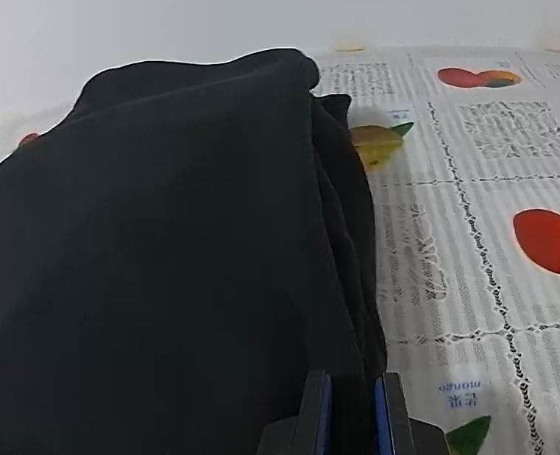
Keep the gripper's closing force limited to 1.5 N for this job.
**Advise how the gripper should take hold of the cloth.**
Pinch the edge gently, without snagging the covering below.

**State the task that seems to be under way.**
Handling or folding a piece of cloth.

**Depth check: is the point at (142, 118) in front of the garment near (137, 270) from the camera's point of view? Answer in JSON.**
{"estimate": false}

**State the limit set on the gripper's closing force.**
1.5 N

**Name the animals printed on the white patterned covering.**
No animals; it shows fruit and text.

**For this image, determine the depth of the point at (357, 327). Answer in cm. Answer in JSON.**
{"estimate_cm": 13.7}

